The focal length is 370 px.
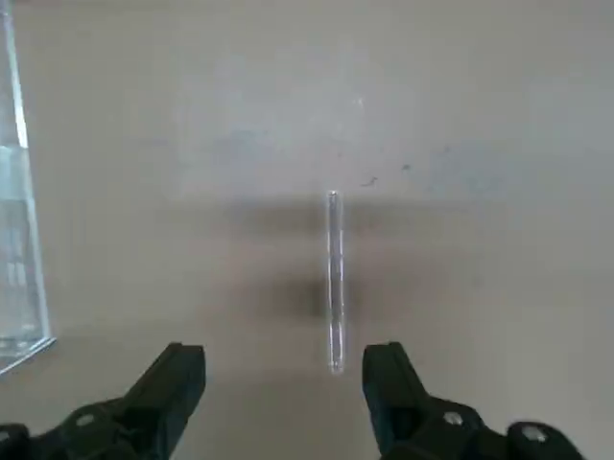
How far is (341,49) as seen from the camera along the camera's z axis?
1.045ft

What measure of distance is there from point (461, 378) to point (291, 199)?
250mm

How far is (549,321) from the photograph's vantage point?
0.366 m

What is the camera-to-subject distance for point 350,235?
1.139ft

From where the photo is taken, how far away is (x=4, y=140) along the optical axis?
0.328 m

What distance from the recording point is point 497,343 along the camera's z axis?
369 millimetres

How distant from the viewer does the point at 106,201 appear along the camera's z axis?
339 mm

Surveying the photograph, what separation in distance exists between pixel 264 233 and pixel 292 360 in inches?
5.18

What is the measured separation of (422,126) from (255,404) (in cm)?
31.6

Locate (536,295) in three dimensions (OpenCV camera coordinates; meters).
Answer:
(0.222, 0.060, 0.361)

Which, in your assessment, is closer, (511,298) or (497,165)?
(497,165)

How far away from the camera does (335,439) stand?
15.19 inches

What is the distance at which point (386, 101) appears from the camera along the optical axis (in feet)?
1.071

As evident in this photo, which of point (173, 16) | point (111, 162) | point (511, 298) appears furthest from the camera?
point (511, 298)

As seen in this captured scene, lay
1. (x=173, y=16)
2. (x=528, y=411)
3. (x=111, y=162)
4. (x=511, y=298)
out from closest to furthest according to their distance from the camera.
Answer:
(x=173, y=16)
(x=111, y=162)
(x=511, y=298)
(x=528, y=411)

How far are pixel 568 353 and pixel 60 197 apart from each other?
51.5 centimetres

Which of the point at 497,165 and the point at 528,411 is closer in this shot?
the point at 497,165

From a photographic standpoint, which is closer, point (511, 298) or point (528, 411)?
point (511, 298)

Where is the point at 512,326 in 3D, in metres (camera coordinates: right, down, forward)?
(0.201, 0.092, 0.366)

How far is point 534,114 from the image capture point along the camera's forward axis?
330mm

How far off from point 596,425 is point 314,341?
313mm

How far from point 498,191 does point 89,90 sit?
0.377 meters

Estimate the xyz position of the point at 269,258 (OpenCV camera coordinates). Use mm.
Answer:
(-38, 23, 350)
